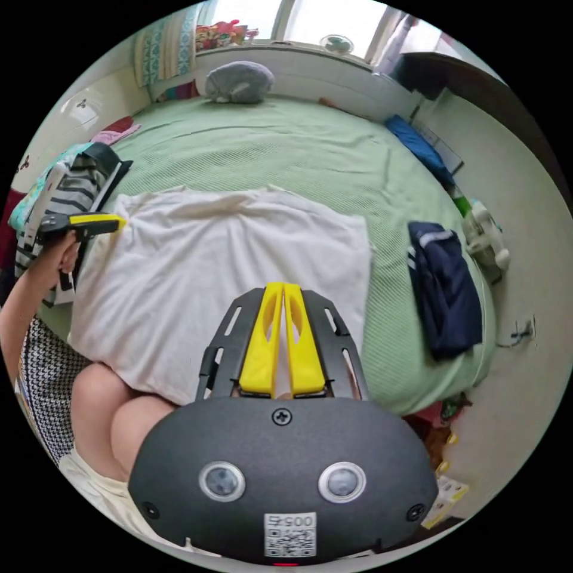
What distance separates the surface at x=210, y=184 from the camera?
about 30.8 cm
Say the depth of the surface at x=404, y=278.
about 30.5 cm
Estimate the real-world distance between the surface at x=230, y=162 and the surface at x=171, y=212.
about 21.3 cm
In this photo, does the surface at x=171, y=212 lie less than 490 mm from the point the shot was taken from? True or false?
true
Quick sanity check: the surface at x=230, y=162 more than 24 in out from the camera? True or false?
false
